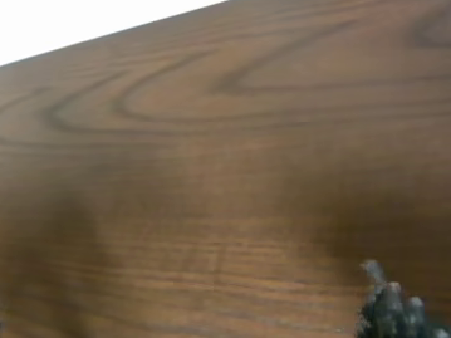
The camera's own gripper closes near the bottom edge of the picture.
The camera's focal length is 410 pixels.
Operator: Does the wooden side board at (x=163, y=176) lie closer than 100 mm to the tips of the claw?
A. No
B. Yes
Robot: A.
